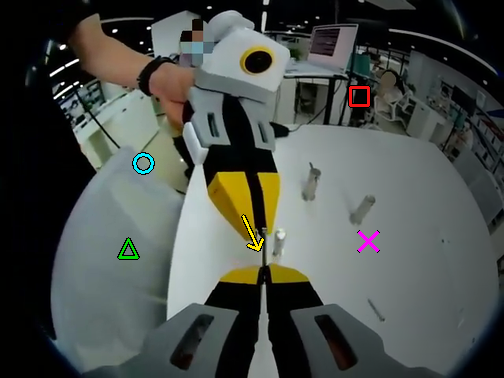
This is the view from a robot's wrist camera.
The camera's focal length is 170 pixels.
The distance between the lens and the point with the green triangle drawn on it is 0.182 m.
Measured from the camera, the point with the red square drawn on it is 1.636 m away.
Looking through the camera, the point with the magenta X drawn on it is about 0.241 m away.
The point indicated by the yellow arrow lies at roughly 0.246 m from the camera.
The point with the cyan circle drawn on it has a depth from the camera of 0.248 m.
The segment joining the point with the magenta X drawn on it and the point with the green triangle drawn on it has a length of 0.392 m.
